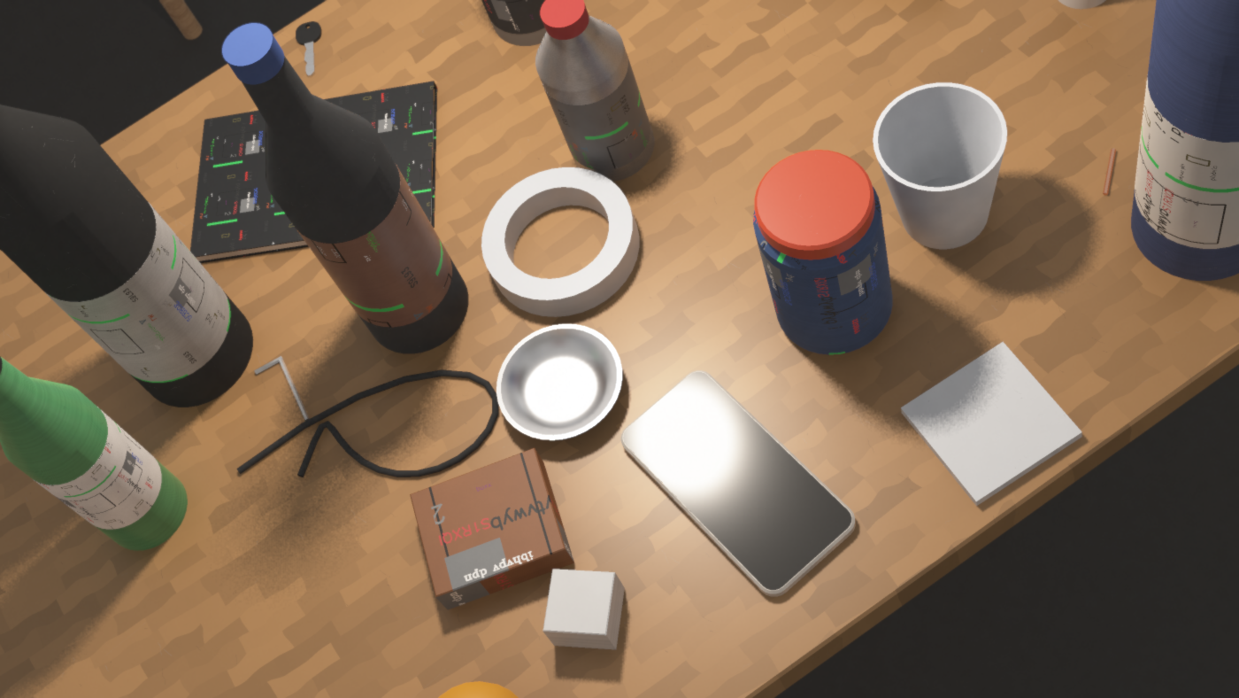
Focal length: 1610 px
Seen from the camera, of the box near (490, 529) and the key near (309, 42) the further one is the key.
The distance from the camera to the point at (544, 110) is 122.2 cm.
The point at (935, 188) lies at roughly 101.1 cm from the camera.
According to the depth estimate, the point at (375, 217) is 100.8 cm from the camera.
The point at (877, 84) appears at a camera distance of 116.8 cm.
